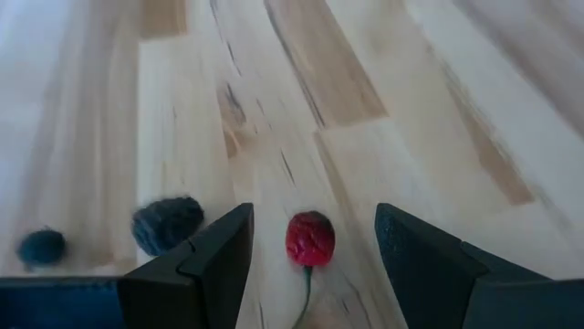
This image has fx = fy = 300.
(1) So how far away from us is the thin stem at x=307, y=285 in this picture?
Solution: 11.7 cm
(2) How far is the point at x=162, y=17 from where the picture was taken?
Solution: 20.8 cm
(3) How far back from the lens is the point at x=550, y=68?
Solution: 17.6 cm
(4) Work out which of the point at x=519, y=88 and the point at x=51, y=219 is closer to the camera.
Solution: the point at x=51, y=219
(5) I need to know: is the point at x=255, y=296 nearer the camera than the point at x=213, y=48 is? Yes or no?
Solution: yes
